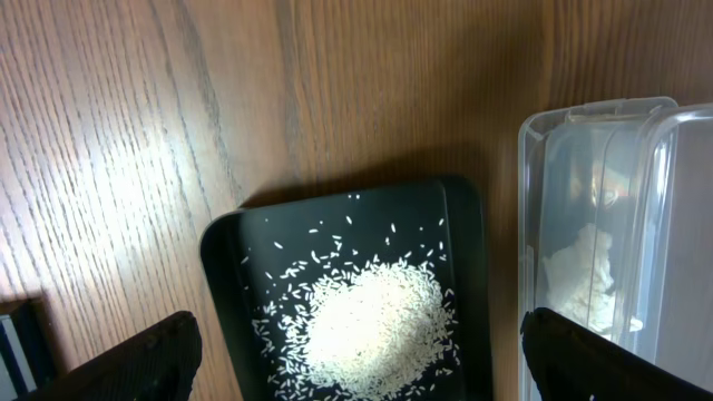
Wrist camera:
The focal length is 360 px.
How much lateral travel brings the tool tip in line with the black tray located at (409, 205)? Should be 3.9 centimeters to the right.
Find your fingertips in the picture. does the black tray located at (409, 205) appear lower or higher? The black tray located at (409, 205) is higher in the picture.
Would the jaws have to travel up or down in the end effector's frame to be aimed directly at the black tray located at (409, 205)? It's down in the gripper's frame.
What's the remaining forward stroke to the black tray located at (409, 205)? 17.9 centimeters.
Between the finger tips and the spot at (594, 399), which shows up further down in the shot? The spot at (594, 399) is further down in the shot.
